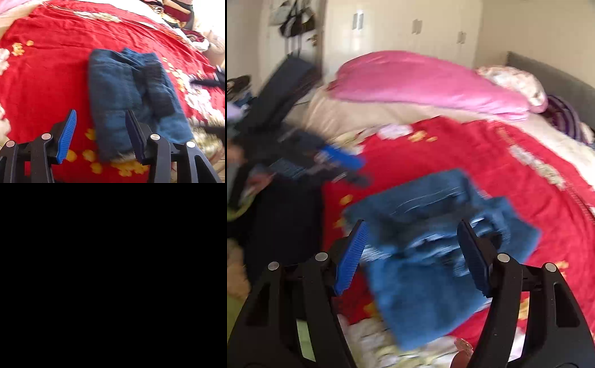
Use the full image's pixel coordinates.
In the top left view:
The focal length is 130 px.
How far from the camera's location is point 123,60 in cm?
22.7

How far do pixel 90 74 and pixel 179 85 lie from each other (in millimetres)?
240

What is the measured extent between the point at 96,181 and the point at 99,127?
0.281 ft

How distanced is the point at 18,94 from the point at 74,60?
13.1 cm

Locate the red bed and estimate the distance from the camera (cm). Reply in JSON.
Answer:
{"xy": [53, 61], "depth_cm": 22.5}

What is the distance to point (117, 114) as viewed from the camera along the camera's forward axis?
162mm

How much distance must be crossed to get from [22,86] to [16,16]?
405 mm

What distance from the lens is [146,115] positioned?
0.554 ft

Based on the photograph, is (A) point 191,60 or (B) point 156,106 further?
(A) point 191,60

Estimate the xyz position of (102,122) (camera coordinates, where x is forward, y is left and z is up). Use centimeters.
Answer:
(15.7, 1.2, -3.9)

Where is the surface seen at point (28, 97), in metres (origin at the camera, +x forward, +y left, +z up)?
(0.165, 0.129, -0.012)

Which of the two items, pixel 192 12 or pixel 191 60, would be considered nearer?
pixel 191 60

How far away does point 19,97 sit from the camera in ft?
0.52

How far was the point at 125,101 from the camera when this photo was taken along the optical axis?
0.17 metres

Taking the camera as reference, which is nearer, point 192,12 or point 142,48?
point 142,48

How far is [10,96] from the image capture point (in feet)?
0.49

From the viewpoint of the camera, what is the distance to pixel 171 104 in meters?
0.17

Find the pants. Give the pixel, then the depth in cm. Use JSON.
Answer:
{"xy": [129, 94], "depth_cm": 18.3}

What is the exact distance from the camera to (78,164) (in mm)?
148
